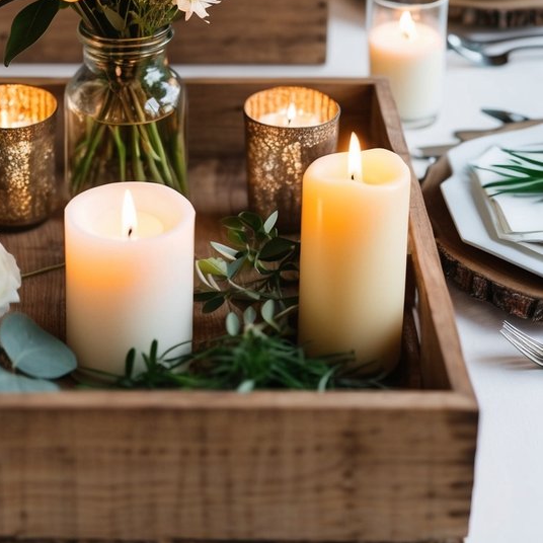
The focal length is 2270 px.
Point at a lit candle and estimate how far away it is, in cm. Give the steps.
Location: (355, 254)
Opposite edges: (355, 137), (355, 363)
Apparent size = 363 - 137 = 226 px
Real size ~ 13.1 cm
Distance = focal length * real size / apparent size = 2270 * 13.1 / 226 = 131.6 cm
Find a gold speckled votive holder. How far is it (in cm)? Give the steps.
Location: (11, 154)
Opposite edges: (9, 82), (13, 226)
Apparent size = sqrt((13 - 9)**2 + (226 - 82)**2) = 144 px
Real size ~ 9.4 cm
Distance = focal length * real size / apparent size = 2270 * 9.4 / 144 = 148.2 cm
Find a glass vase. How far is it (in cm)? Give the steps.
Location: (126, 114)
Opposite edges: (125, 179), (126, 40)
Apparent size = sqrt((126 - 125)**2 + (179 - 40)**2) = 139 px
Real size ~ 8.9 cm
Distance = focal length * real size / apparent size = 2270 * 8.9 / 139 = 145.3 cm
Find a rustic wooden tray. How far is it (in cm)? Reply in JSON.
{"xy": [127, 432], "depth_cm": 120.4}
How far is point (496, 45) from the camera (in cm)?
174.2
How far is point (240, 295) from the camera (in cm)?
138.8
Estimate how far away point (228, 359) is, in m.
1.290
